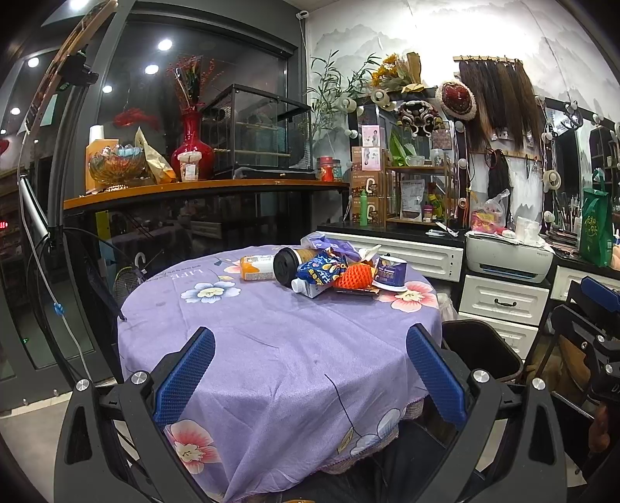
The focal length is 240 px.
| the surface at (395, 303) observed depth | 0.441 m |
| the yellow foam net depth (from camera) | not found |
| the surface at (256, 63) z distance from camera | 1.380 m |
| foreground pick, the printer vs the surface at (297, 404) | the surface at (297, 404) |
